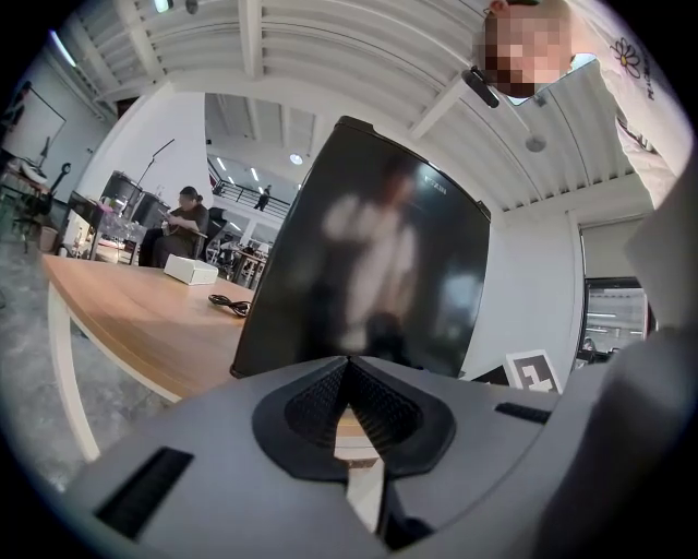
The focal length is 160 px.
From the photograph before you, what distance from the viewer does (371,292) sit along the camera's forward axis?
0.752 ft

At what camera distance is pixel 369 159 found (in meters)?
0.235

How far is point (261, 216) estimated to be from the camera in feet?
16.589

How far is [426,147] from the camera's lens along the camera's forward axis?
59.55 inches

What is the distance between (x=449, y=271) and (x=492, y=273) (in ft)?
8.640

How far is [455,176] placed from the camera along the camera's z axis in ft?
5.500

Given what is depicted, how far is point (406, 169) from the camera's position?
249mm

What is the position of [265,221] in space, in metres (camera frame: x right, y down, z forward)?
(-2.786, -1.897, 5.113)

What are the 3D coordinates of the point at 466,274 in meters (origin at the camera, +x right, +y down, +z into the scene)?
(0.233, -0.004, 0.283)

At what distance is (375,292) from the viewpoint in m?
0.231

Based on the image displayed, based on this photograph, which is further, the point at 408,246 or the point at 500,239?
the point at 500,239

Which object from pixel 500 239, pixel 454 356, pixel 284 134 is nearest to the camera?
pixel 454 356

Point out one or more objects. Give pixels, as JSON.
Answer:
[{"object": "white box", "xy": [191, 272]}, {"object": "black cable", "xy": [230, 307]}]

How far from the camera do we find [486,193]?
1828 mm

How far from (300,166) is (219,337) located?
6.128 m

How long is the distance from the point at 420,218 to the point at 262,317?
27.8 centimetres

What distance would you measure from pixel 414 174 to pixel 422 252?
143mm

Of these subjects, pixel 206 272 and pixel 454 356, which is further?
pixel 206 272
